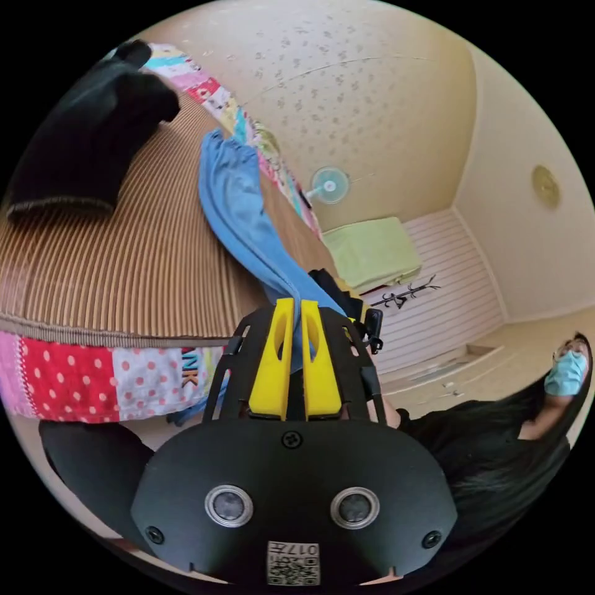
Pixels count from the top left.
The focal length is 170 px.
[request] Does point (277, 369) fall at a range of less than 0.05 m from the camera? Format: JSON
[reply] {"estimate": false}
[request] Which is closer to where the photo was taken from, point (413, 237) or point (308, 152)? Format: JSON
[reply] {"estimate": "point (308, 152)"}
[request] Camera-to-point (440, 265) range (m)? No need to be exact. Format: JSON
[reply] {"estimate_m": 2.2}
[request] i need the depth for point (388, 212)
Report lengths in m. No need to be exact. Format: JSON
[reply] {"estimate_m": 2.2}
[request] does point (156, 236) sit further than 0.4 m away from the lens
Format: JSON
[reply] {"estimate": false}
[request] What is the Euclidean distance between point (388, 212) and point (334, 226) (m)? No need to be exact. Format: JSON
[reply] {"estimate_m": 0.9}
